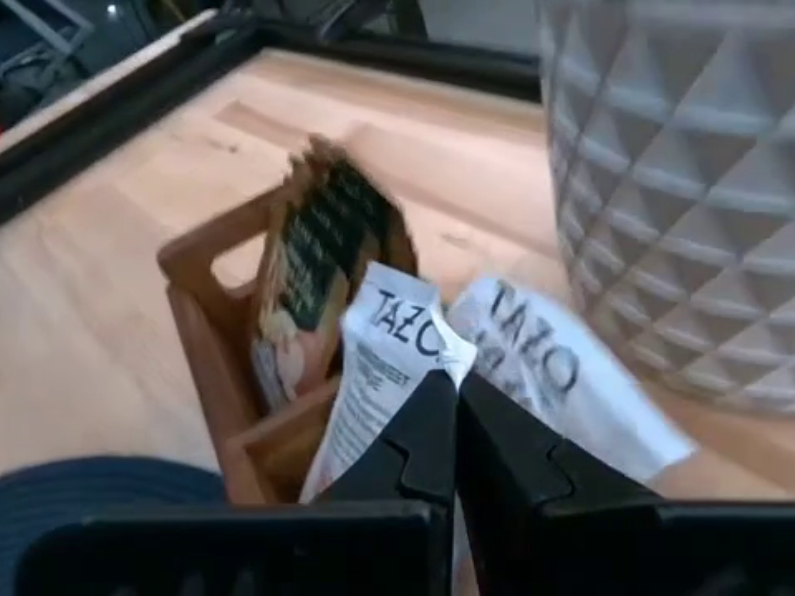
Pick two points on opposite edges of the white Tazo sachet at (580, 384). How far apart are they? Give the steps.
True size ≈ 5.9 cm
Opposite edges: (462, 295), (678, 459)
Size in the image = √((678 − 462)² + (459 − 295)²) = 271 px
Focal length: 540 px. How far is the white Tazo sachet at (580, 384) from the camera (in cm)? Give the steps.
Depth = focal length × true size / size in the image = 540 × 5.9 / 271 = 11.8 cm
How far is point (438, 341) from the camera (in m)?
0.116
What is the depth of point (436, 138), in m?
0.313
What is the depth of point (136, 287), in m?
0.293
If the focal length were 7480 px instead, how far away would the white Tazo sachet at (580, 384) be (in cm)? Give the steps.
Depth = focal length × true size / size in the image = 7480 × 5.9 / 271 = 162.8 cm
